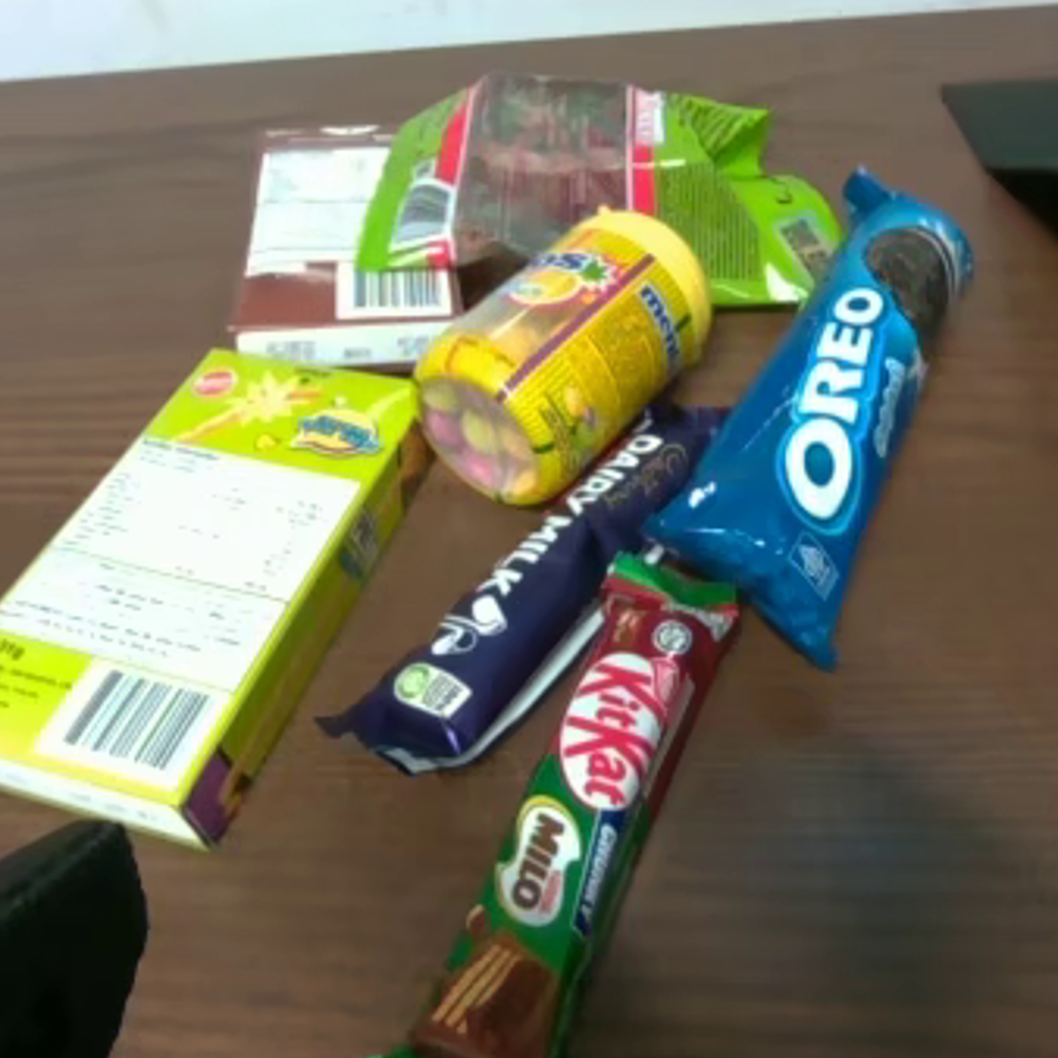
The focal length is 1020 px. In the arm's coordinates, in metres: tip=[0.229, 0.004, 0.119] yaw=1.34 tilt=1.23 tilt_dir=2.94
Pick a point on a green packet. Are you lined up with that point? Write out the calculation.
Green packet: at (539, 151)
Where the gripper would land if it went straight down: below the picture
Gap right in the picture ≈ -0.030 m
Gap up in the picture ≈ 0.337 m
Picture right, in the arm's axes = (cos(yaw), sin(yaw)) = (cos(1.34), sin(1.34)) = (0.229, 0.973)
Picture up, in the arm's axes = (-sin(yaw), cos(yaw)) = (-0.973, 0.229)
Move = gap right × picture right + gap up × picture up = -0.030 × (0.229, 0.973) + 0.337 × (-0.973, 0.229) = (-0.335, 0.048) m
New position = tip + move = (0.229, 0.004) + (-0.335, 0.048) = (-0.106, 0.052) m
Distance to move = √((-0.335)² + 0.048²) = 0.338 m
Lined up (within 0.02 m)? 0.338 ≥ 0.02, so no
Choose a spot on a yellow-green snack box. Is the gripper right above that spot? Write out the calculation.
Yellow-green snack box: at (107, 702)
Where the gripper would land if it went straight down: below the picture
Gap right in the picture ≈ -0.123 m
Gap up in the picture ≈ 0.093 m
Picture right, in the arm's axes = (cos(yaw), sin(yaw)) = (cos(1.34), sin(1.34)) = (0.229, 0.973)
Picture up, in the arm's axes = (-sin(yaw), cos(yaw)) = (-0.973, 0.229)
Move = gap right × picture right + gap up × picture up = -0.123 × (0.229, 0.973) + 0.093 × (-0.973, 0.229) = (-0.119, -0.098) m
New position = tip + move = (0.229, 0.004) + (-0.119, -0.098) = (0.110, -0.094) m
Distance to move = √((-0.119)² + (-0.098)²) = 0.154 m
Lined up (within 0.02 m)? 0.154 ≥ 0.02, so no
